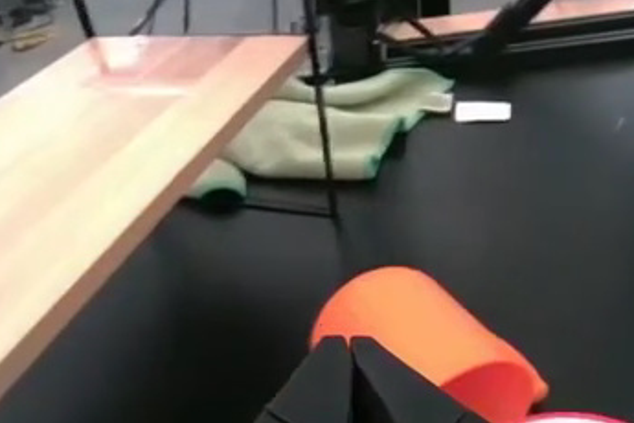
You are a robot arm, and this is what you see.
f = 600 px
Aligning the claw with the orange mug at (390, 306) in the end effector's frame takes 3.6cm to the right and 6.3cm down.
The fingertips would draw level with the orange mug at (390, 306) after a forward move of 17.0cm.
